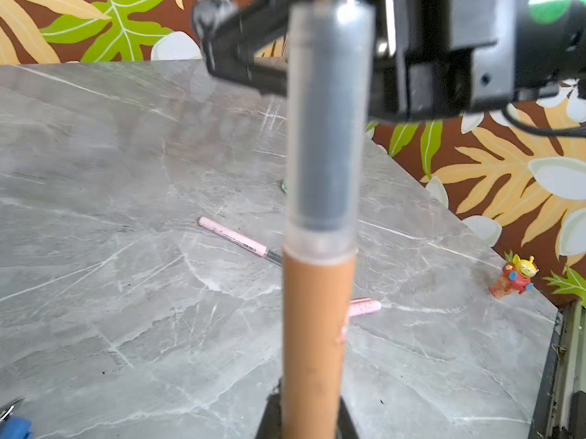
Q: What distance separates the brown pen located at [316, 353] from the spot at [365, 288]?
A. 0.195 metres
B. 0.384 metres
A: B
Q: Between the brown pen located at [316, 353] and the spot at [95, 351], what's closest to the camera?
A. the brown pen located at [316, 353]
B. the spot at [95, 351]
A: A
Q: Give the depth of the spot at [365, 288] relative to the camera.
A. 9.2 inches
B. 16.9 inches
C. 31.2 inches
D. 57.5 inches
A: B
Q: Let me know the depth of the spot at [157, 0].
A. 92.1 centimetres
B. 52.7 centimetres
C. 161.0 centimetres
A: B
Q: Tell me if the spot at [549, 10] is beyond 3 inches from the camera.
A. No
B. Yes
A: B
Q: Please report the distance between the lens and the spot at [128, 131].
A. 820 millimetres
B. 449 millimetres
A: B
